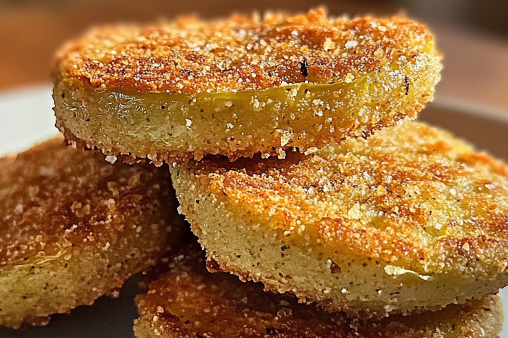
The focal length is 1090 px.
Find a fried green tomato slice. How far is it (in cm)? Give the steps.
Position in the image: (240, 83)
Opposite edges: (57, 98), (439, 68)
Apparent size = √((439 - 57)² + (98 - 68)²) = 383 px
Physical size ≈ 7.4 cm
Depth = focal length × physical size / apparent size = 1090 × 7.4 / 383 = 21.1 cm
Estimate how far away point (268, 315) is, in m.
0.213
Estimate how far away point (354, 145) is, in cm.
22.8
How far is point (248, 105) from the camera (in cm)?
20.3
